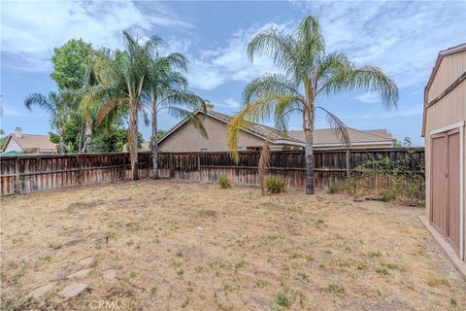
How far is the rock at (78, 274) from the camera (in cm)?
334.7
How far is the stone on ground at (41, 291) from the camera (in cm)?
295.3
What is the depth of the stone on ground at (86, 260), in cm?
376.6
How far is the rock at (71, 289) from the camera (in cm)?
295.2
